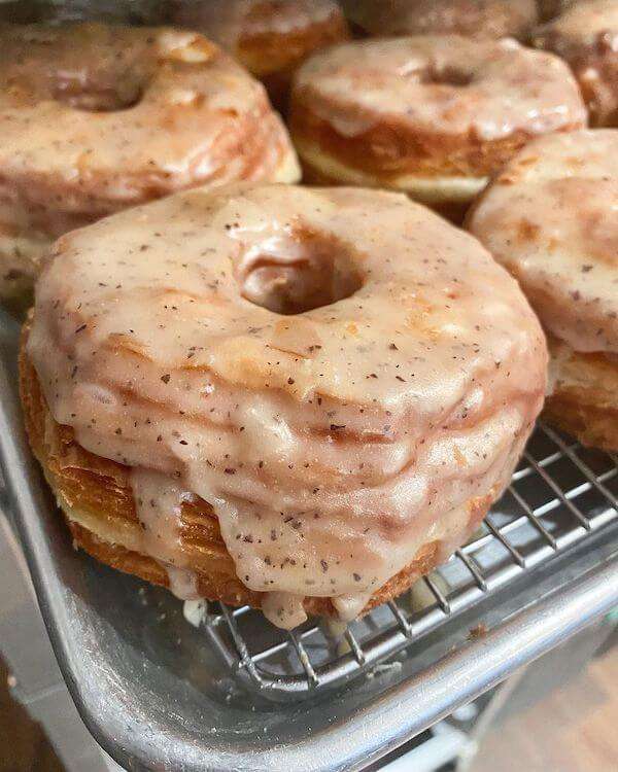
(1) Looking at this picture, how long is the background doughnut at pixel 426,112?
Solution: About 82 millimetres.
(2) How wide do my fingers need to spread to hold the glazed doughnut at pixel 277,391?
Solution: I'd estimate 88 millimetres.
